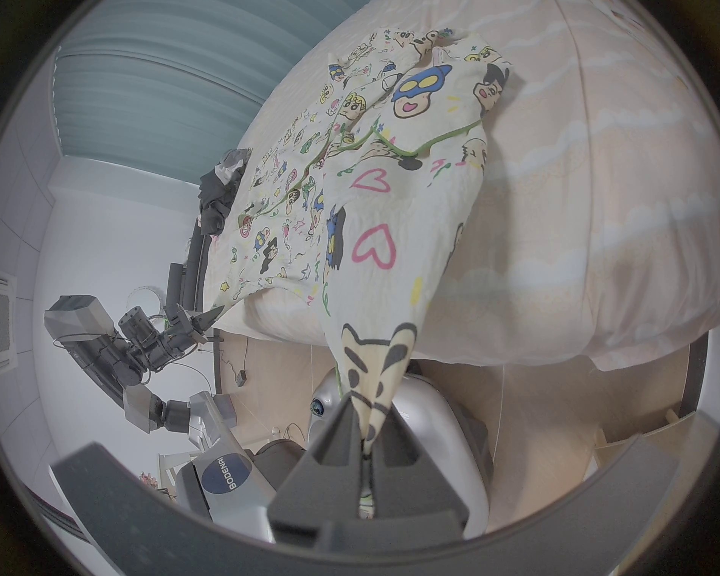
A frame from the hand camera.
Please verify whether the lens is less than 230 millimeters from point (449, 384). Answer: no
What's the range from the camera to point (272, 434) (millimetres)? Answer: Point (272, 434) sits about 1058 millimeters away.
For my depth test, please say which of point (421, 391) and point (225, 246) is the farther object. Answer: point (225, 246)
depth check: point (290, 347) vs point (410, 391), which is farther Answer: That would be point (290, 347).
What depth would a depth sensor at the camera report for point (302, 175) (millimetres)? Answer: Around 270 millimeters.
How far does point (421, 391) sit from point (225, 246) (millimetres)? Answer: Estimated: 805 millimeters.
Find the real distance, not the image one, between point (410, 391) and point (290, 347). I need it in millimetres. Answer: Somewhere around 882 millimeters.
